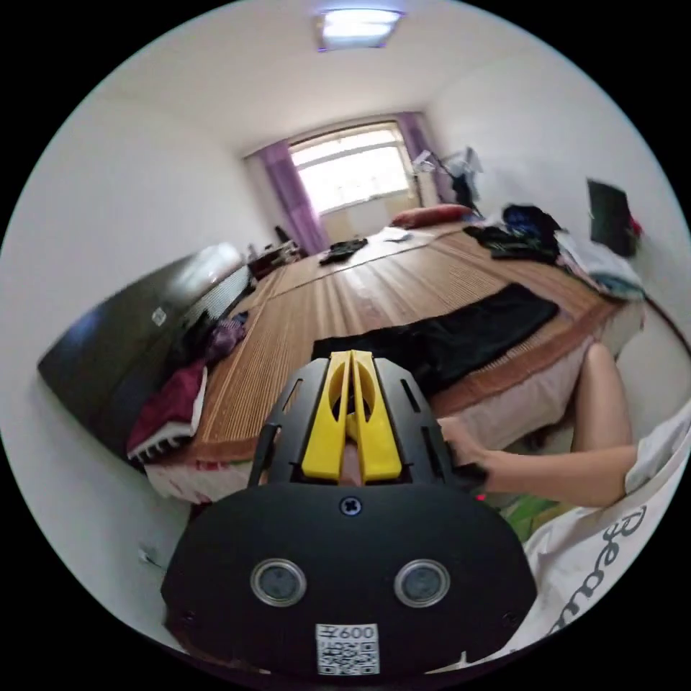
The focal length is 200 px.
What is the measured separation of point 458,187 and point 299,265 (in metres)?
3.48

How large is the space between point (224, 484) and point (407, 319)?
37.18 inches

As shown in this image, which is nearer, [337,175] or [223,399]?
[223,399]

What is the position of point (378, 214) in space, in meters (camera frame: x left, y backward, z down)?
(-0.765, -4.801, -3.837)

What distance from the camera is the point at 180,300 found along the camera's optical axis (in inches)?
55.16

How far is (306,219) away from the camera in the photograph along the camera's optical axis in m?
4.54

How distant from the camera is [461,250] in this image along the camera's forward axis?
1.19 meters

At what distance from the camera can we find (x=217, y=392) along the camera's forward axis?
836 mm

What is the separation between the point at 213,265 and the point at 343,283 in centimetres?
185.5

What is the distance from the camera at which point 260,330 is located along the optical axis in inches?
47.09

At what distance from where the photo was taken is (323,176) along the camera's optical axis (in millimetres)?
4223

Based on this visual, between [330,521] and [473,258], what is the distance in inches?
55.59

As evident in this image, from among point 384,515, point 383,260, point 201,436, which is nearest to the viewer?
point 384,515

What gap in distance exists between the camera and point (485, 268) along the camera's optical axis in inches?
36.56

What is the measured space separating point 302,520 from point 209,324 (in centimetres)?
146.3

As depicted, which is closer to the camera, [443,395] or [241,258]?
[443,395]

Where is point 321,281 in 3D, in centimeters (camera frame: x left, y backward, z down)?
(22.8, -153.2, -57.3)

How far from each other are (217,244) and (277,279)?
4.060 ft

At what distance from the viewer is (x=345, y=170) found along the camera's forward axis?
4.18m

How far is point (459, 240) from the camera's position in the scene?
131.7 cm

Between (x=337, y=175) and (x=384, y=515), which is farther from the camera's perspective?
(x=337, y=175)

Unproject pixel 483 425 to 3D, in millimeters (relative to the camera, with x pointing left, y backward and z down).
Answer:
(-351, -448, 189)

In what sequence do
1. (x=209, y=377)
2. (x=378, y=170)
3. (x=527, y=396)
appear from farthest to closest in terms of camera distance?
(x=378, y=170)
(x=209, y=377)
(x=527, y=396)
